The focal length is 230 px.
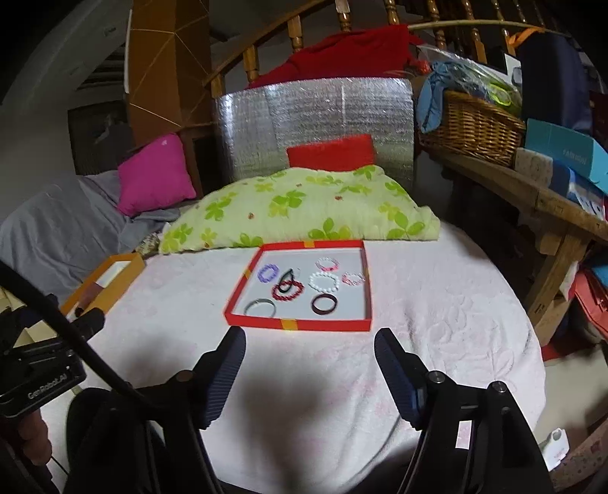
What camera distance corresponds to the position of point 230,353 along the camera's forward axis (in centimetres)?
9.6

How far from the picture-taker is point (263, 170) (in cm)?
116.1

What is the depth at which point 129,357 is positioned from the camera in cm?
35.7

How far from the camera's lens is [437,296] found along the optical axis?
430mm

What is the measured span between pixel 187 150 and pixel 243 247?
0.684m

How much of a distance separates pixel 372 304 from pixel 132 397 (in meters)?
0.424

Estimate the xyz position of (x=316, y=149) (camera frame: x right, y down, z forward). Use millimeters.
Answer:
(40, -557, 1008)

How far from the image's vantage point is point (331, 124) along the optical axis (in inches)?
38.08

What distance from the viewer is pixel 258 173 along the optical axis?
46.19 inches

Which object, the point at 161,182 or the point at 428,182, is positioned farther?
the point at 428,182

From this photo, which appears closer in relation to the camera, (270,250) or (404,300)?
(404,300)

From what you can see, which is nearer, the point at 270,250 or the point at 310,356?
the point at 310,356

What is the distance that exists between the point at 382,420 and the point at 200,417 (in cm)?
27.9

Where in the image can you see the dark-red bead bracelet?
[287,291]

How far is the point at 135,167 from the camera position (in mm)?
809

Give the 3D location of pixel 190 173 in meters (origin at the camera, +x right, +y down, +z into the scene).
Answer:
(-0.571, -0.461, 0.970)

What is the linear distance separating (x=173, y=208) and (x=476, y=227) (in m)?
1.397

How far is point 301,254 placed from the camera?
0.594 metres
